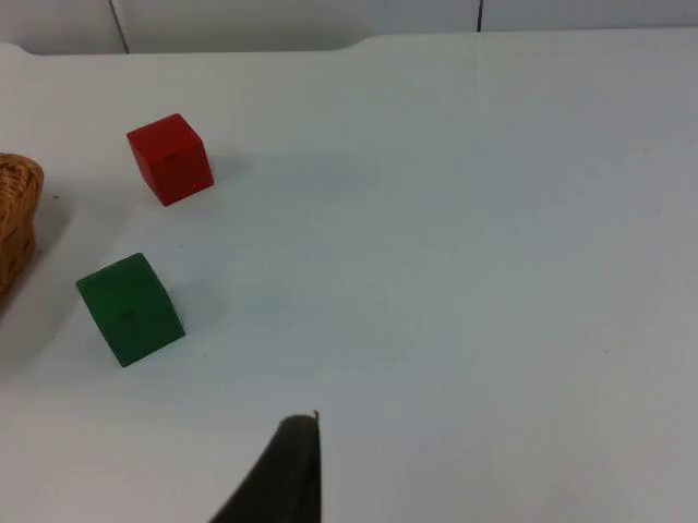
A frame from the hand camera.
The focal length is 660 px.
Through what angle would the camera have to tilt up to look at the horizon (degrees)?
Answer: Around 48 degrees.
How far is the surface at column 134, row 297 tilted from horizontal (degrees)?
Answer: Around 5 degrees.
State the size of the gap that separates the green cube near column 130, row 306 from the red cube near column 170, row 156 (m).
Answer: Around 0.10m.
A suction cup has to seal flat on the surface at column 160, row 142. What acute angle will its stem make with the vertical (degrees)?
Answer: Around 0 degrees.
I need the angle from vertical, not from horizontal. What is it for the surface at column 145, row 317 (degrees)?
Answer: Around 2 degrees.
